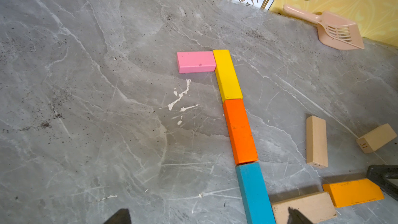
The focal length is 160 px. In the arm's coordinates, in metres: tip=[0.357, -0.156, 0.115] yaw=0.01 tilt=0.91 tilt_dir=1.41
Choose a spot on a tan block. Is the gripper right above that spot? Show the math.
Tan block: pixel (377, 137)
Going straight down, the gripper lands at: (186, 212)
Gap right in the picture ≈ 0.317 m
Gap up in the picture ≈ 0.103 m
Picture right, in the arm's axes = (cos(yaw), sin(yaw)) = (cos(0.01), sin(0.01)) = (1.000, 0.010)
Picture up, in the arm's axes = (-sin(yaw), cos(yaw)) = (-0.010, 1.000)
Move = gap right × picture right + gap up × picture up = 0.317 × (1.000, 0.010) + 0.103 × (-0.010, 1.000) = (0.316, 0.106) m
Target = tip + move = (0.357, -0.156) + (0.316, 0.106) = (0.673, -0.050) m
Length of the move = √(0.316² + 0.106²) = 0.333 m
Lined up (within 0.02 m)? 0.333 ≥ 0.02, so no
